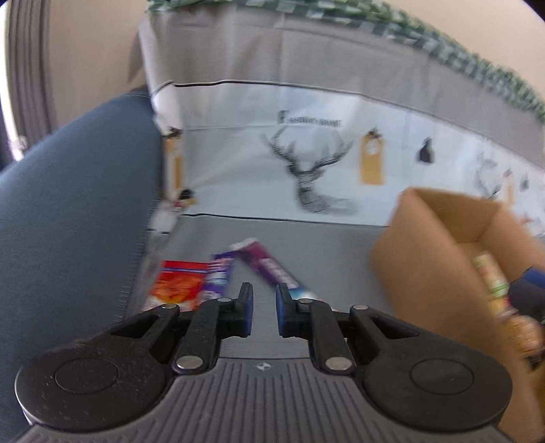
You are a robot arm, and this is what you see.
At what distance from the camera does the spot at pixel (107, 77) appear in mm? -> 516 mm
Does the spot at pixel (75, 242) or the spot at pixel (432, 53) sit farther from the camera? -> the spot at pixel (432, 53)
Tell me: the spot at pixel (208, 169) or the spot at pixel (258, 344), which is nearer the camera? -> the spot at pixel (258, 344)
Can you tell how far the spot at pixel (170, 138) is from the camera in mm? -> 358 mm
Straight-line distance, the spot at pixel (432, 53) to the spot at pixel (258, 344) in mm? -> 721 mm
